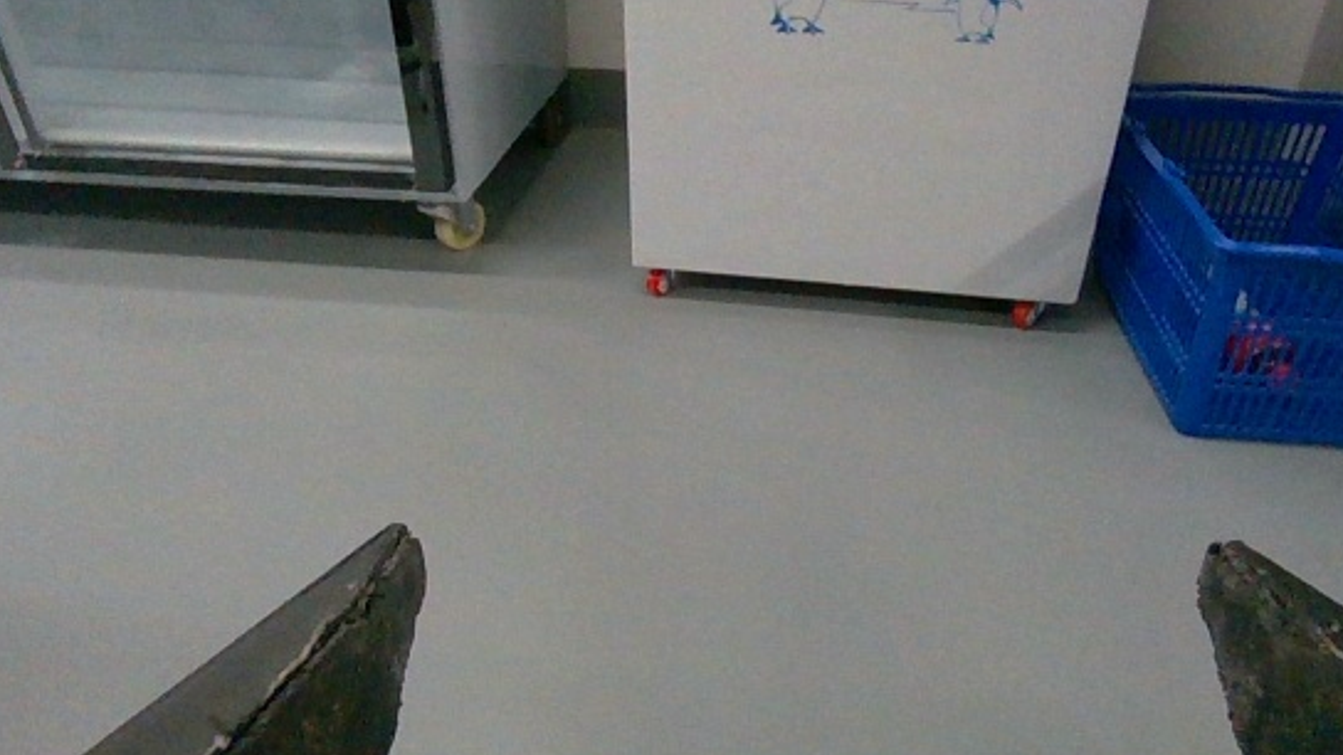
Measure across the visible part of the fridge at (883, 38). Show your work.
Real size ≈ 49.5 cm
Edge pixels: (628, 38), (1139, 38)
Size in the image = 1139 - 628 = 511 px
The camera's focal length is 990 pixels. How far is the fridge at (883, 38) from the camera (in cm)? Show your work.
Depth = focal length * real size / size in the image = 990 * 49.5 / 511 = 95.9 cm
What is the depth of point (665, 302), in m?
1.142
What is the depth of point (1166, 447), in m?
0.942
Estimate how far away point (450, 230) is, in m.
1.201
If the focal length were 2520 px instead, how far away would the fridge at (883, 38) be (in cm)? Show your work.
Depth = focal length * real size / size in the image = 2520 * 49.5 / 511 = 244.1 cm
